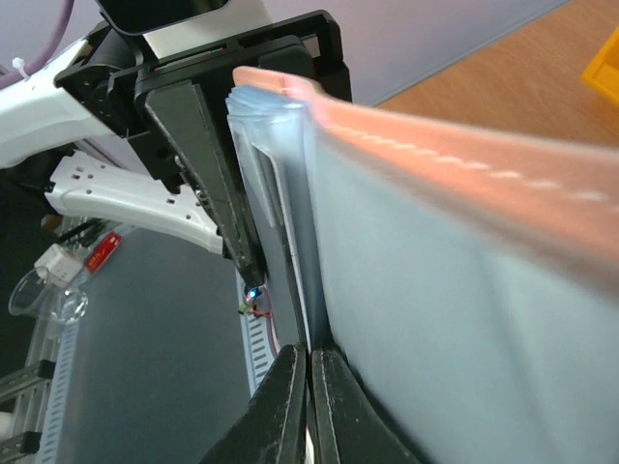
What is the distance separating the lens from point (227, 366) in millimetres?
507

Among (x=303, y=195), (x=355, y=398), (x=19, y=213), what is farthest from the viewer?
(x=19, y=213)

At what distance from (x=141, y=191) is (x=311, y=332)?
0.374m

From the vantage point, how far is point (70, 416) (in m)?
0.583

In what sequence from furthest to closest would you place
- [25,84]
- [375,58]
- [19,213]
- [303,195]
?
[375,58]
[19,213]
[25,84]
[303,195]

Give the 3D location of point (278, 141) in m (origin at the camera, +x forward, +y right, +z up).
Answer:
(0.090, -0.007, 0.021)

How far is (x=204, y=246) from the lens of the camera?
43.1cm

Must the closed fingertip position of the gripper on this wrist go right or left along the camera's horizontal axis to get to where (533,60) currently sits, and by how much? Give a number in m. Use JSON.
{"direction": "right", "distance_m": 0.334}

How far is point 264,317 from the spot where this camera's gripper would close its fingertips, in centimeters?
43.7

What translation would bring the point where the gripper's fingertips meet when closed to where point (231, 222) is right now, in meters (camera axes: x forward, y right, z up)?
(0.026, -0.025, 0.036)

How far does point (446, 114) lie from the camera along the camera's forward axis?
575 millimetres

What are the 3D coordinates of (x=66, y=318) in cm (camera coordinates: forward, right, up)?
(69.3, -44.3, -16.4)

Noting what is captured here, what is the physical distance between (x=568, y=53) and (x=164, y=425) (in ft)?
2.492

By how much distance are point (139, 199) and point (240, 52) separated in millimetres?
309

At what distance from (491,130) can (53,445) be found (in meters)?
0.789

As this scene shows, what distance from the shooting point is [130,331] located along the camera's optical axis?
0.621m

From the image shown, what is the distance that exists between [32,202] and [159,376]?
0.970ft

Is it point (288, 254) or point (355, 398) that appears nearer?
point (355, 398)

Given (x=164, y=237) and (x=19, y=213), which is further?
(x=164, y=237)

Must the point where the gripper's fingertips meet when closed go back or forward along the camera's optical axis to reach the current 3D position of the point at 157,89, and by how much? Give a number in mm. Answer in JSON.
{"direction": "forward", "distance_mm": 49}

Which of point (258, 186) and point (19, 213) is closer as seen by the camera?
point (258, 186)

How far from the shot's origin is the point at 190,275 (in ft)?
2.065

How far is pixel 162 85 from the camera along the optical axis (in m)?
0.145

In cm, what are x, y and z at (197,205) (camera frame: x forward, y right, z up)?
(42.9, -12.3, 2.7)

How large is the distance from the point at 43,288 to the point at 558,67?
2.968 feet

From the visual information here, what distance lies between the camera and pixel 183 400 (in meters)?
0.509

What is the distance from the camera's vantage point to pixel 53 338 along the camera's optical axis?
2.285ft
